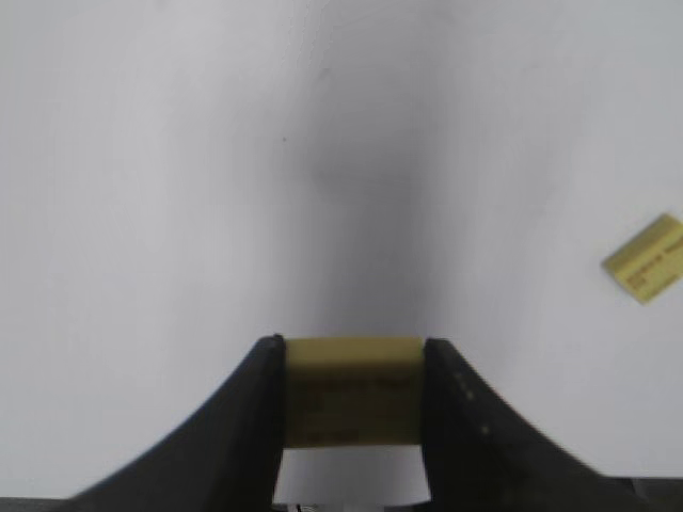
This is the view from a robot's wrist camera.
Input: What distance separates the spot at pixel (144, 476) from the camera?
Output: Along the camera's viewing axis, the spot at pixel (144, 476) is 0.068 metres out.
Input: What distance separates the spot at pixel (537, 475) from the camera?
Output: Along the camera's viewing axis, the spot at pixel (537, 475) is 0.069 metres out.
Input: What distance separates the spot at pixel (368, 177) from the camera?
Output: Along the camera's viewing axis, the spot at pixel (368, 177) is 0.193 metres out.
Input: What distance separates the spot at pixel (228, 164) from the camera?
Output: Along the camera's viewing axis, the spot at pixel (228, 164) is 0.188 metres out.
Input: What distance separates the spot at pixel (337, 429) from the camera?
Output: Along the camera's viewing axis, the spot at pixel (337, 429) is 0.114 metres out.
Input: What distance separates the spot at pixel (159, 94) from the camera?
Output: Along the camera's viewing axis, the spot at pixel (159, 94) is 0.177 metres out.
